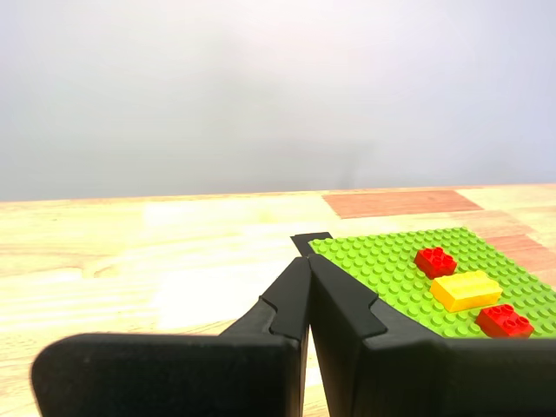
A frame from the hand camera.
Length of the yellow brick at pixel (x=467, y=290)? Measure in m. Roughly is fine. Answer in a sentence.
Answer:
The real-world length of the yellow brick at pixel (x=467, y=290) comes to approximately 0.07 metres.
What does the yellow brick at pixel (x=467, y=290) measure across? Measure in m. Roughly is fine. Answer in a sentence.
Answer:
The yellow brick at pixel (x=467, y=290) has a width of 0.04 metres.
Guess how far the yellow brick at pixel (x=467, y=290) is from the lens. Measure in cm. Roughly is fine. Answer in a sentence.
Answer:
The yellow brick at pixel (x=467, y=290) lies at roughly 34 centimetres from the camera.
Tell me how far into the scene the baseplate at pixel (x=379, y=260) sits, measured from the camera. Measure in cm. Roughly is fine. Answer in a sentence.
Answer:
The baseplate at pixel (x=379, y=260) is at a depth of 40 centimetres.
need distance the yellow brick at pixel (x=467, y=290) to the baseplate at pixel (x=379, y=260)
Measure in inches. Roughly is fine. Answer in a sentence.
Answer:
The yellow brick at pixel (x=467, y=290) and the baseplate at pixel (x=379, y=260) are 4 inches apart.
